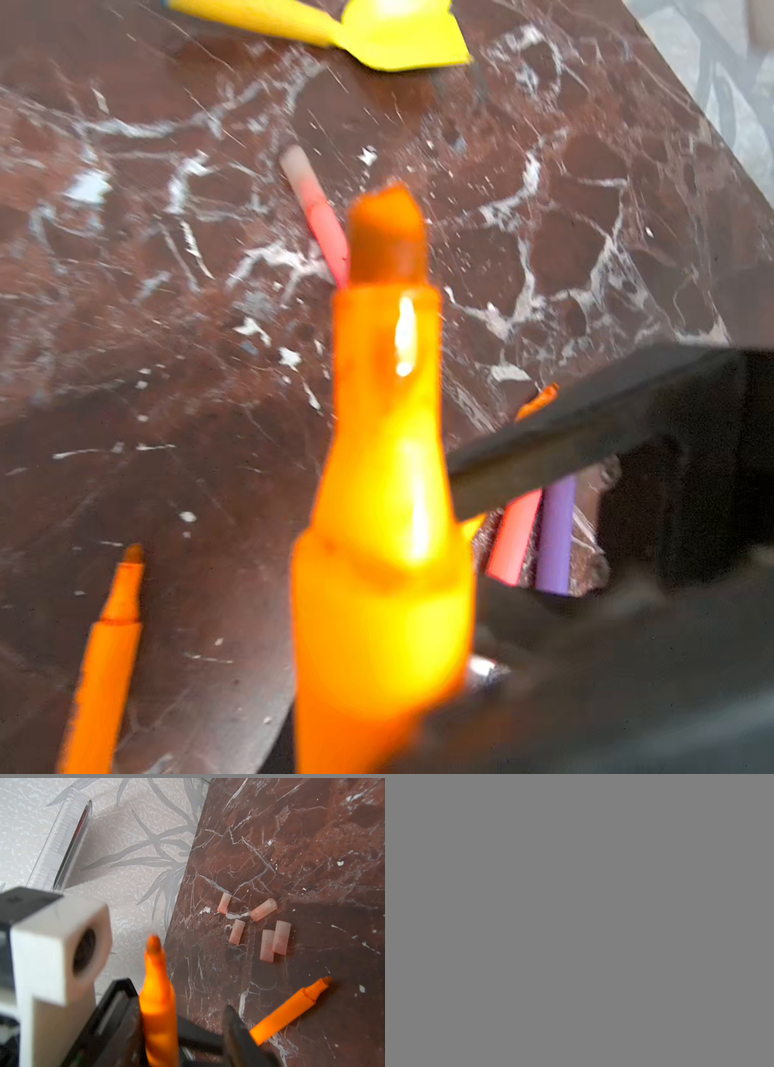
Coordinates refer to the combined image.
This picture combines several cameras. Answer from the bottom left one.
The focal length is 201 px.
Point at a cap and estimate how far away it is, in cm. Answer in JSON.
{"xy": [263, 910], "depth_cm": 27.2}
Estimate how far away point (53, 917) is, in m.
0.074
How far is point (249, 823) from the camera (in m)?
0.393
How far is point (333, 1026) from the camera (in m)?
0.171
